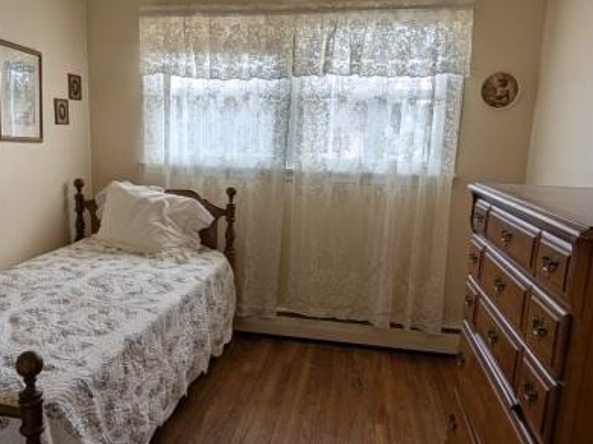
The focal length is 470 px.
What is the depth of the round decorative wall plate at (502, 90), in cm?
281.1
